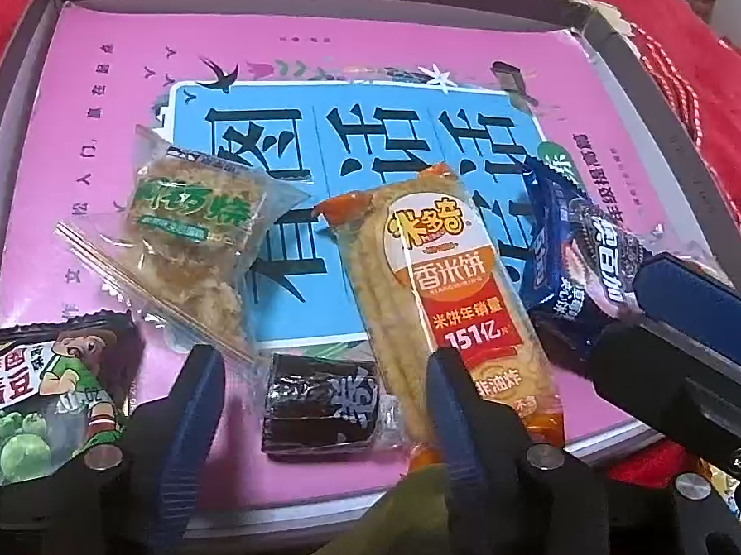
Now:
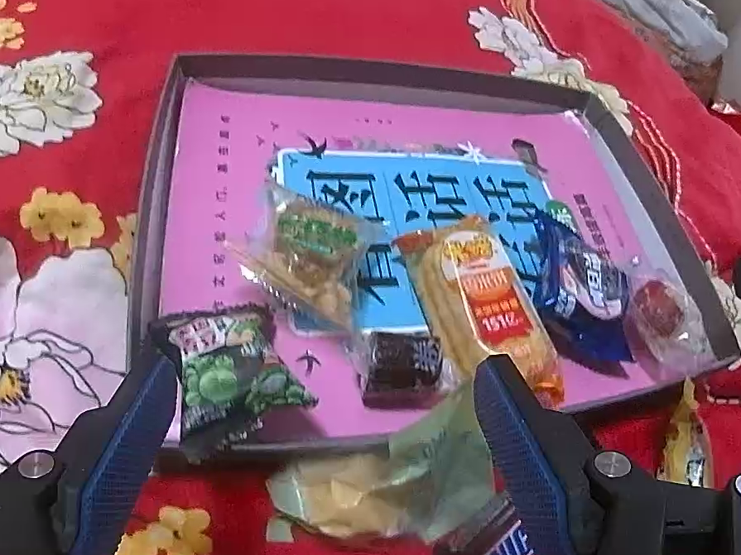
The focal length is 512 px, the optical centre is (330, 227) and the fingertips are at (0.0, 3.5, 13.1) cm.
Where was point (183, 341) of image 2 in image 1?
out of view
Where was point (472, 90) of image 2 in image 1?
[439, 0]
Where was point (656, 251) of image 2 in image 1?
[681, 216]
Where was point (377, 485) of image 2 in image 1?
out of view
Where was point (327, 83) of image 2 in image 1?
out of view
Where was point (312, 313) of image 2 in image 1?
[186, 326]
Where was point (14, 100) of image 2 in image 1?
out of view
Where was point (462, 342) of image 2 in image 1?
[414, 364]
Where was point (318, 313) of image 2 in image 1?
[194, 327]
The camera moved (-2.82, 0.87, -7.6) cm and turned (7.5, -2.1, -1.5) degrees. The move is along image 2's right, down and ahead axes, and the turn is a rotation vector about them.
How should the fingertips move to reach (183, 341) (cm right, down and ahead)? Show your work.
Match in image 1: out of view, so can't triangulate
Depth by eye ≈ 17.4 cm
Right of the camera ≈ -5.2 cm
Down from the camera ≈ 4.1 cm
Offset = (right, down, depth) − fingertips = (-5.2, 4.1, 17.4) − (0.0, 3.5, 13.1) = (-5.2, 0.6, 4.3) cm
Between the fingers? no
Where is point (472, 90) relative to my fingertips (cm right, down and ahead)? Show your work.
Match in image 1: (439, 0)
Lens distortion: noticeable, but triangulation still works here
Without the rotation = (439, 0) rotated by (-7.5, 2.1, 1.5) degrees = (458, 78)
Parallax in x = 458 − 472 = -14 px
Pixels from centre = 458 − 330 = 128 px
Depth = (focal length × move right − pixels from centre × move ahead) / parallax = (512 × (-2.82) − 128 × (-7.6)) / (-14) = (-1443.84 − (-972.8)) / (-14) = -471.04 / (-14) = 33.6 cm
Right of the camera ≈ 9.9 cm
Down from the camera ≈ -9.5 cm
Offset = (right, down, depth) − fingertips = (9.9, -9.5, 33.6) − (0.0, 3.5, 13.1) = (9.9, -13.0, 20.5) cm
Between the fingers? no
